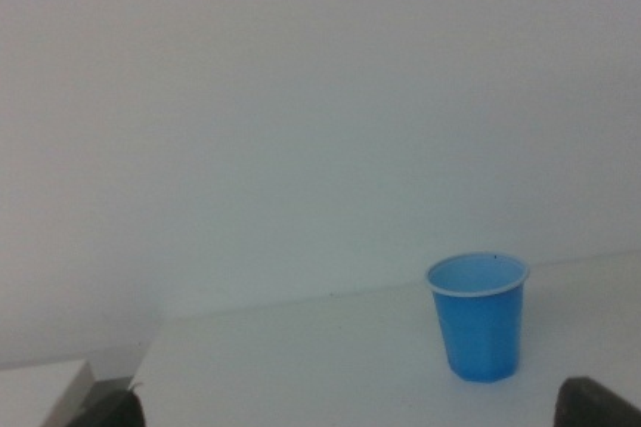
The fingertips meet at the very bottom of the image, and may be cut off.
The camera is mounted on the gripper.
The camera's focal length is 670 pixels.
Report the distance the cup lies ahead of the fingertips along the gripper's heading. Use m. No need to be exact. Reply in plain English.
The forward distance from the fingertips along the approach axis to the cup is 0.31 m.

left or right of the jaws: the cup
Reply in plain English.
To reach the cup, the hand has to go right.

